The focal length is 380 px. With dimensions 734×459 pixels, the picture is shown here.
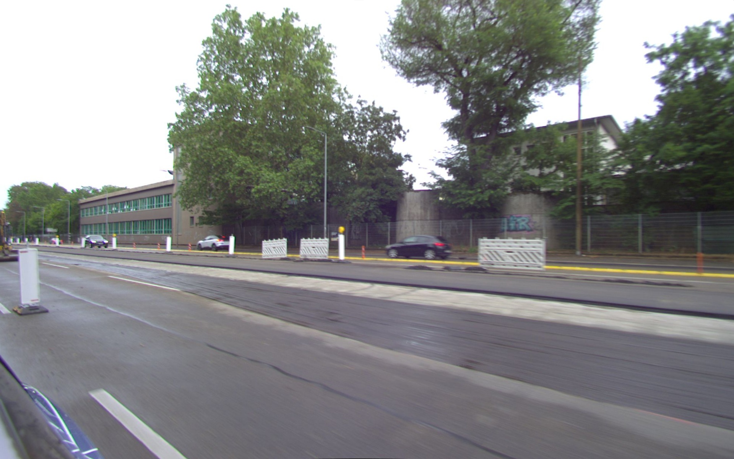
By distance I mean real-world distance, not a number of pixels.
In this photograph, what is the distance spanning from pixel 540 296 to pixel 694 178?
1705 cm

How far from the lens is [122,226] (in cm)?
7670

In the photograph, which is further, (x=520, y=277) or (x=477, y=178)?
(x=477, y=178)

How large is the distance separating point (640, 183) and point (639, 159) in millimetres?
1621

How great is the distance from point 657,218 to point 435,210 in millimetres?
14808

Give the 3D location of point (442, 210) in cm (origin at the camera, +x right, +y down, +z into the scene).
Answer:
(681, -147, 3201)

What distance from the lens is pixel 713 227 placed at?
757 inches

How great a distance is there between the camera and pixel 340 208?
41.5m

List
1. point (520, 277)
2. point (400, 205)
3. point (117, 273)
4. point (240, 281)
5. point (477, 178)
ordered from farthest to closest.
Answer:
point (400, 205), point (477, 178), point (117, 273), point (240, 281), point (520, 277)

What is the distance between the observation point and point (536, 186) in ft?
89.3

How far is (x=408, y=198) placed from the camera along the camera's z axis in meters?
32.7

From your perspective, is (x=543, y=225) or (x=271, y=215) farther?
(x=271, y=215)

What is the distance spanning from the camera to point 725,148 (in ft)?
60.3

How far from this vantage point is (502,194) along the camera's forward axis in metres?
26.6

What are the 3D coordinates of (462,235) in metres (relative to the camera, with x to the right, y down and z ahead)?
(8.49, 0.60, 31.99)

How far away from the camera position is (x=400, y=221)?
110 ft

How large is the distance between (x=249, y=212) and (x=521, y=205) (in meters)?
29.3

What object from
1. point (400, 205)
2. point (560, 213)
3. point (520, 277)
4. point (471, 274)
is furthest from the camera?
point (400, 205)

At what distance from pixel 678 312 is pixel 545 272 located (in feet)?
20.2

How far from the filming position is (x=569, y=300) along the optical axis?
766 cm

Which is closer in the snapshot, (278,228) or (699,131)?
(699,131)

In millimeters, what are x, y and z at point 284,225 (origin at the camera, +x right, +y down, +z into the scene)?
(-7958, -239, 39662)

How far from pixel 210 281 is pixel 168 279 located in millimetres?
2354
